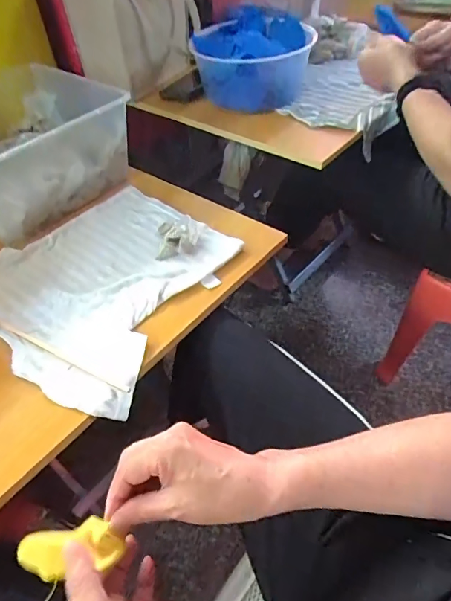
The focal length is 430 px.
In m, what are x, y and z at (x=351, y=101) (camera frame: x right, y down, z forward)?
(0.229, -0.363, 0.783)

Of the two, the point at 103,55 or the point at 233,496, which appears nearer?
the point at 233,496

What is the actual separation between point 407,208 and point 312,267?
0.909 feet

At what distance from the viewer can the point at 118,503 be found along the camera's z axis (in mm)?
330

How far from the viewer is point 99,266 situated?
591 millimetres

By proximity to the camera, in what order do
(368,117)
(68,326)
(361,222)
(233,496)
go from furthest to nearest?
(361,222) → (368,117) → (68,326) → (233,496)

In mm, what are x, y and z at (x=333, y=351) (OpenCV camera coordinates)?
(267, 126, 1081)

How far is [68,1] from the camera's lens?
783 mm

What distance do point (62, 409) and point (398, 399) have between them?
0.784 metres

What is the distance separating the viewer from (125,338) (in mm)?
493

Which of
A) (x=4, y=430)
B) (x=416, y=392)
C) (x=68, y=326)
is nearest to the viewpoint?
(x=4, y=430)

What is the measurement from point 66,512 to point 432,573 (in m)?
0.670

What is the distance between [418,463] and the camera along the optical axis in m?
0.335

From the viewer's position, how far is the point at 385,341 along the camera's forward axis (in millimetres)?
1087

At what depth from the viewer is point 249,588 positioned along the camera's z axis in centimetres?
46.8

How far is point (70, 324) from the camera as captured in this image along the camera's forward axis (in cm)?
52.1

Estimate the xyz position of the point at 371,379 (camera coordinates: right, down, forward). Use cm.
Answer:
(34.1, 18.6, 102.4)

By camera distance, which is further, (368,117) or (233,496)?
(368,117)

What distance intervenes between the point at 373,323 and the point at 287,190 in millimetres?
410

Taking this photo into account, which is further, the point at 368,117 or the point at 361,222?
the point at 361,222

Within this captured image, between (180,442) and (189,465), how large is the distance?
0.019 m

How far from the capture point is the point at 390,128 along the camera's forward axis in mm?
767

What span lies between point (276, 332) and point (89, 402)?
73.1 cm
